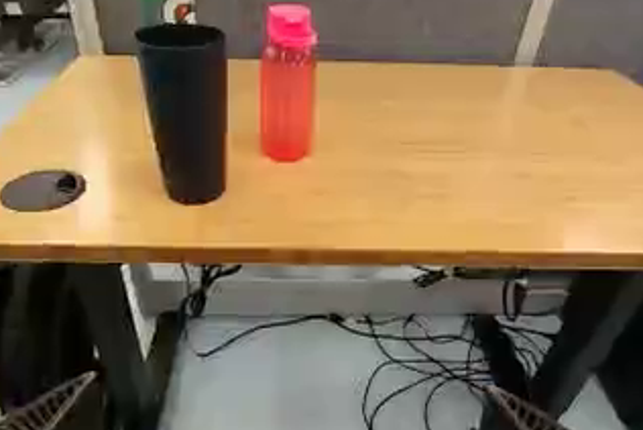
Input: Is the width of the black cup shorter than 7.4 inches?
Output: yep
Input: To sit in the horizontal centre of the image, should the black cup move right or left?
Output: right
